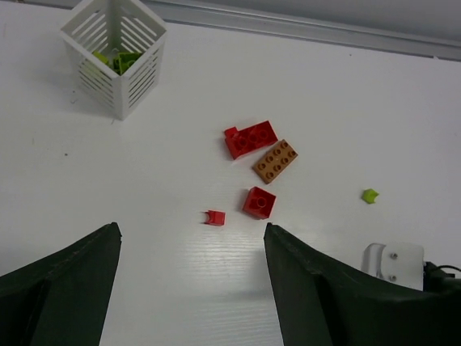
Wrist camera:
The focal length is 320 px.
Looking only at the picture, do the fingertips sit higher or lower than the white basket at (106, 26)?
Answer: lower
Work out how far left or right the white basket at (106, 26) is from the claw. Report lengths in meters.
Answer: left by 0.107 m
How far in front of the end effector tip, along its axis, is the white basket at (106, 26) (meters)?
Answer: 0.306 m
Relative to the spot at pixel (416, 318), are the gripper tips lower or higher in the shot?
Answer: higher
